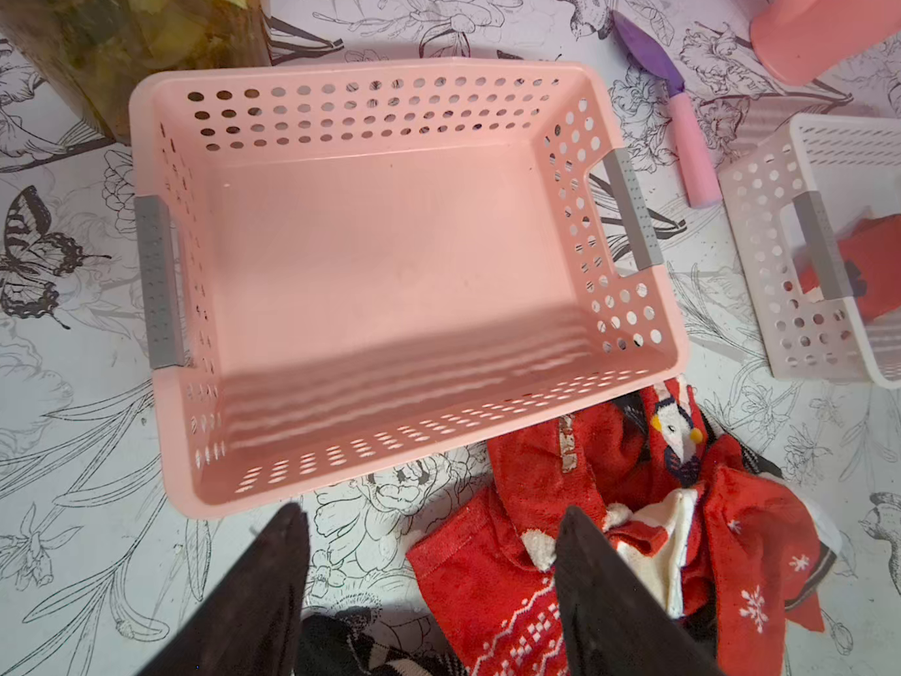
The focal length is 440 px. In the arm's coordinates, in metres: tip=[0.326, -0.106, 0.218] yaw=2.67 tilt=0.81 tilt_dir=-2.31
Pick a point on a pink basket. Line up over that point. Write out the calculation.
Pink basket: at (392, 306)
Where the gripper would land: (364, 475)
Offset right in the image ≈ 0.025 m
Offset up in the image ≈ 0.098 m
Image right, in the arm's axes = (cos(yaw), sin(yaw)) = (cos(2.67), sin(2.67)) = (-0.891, 0.454)
Image up, in the arm's axes = (-sin(yaw), cos(yaw)) = (-0.454, -0.891)
Move = offset right * image right + offset up * image up = 0.025 * (-0.891, 0.454) + 0.098 * (-0.454, -0.891) = (-0.067, -0.076) m
Goal = tip + move = (0.326, -0.106) + (-0.067, -0.076) = (0.259, -0.182) m
Distance to move = sqrt((-0.067)^2 + (-0.076)^2) = 0.101 m
Already lined up (within 0.02 m)? 0.101 >= 0.02, so no
